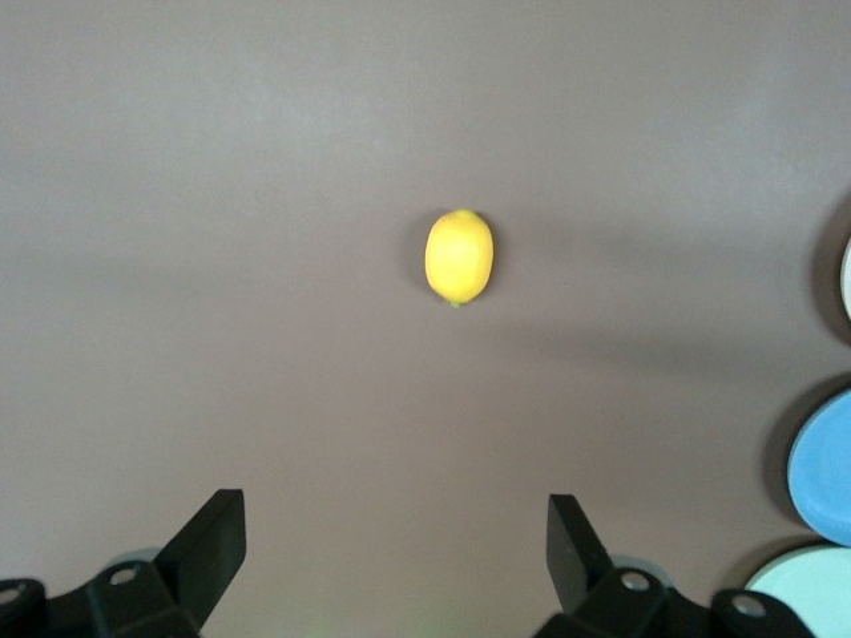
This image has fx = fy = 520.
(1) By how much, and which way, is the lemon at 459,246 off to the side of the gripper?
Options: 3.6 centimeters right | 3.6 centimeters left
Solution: 3.6 centimeters right
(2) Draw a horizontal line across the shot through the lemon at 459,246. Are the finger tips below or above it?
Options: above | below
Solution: below
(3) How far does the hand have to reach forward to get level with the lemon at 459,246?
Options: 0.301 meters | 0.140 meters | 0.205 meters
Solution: 0.301 meters
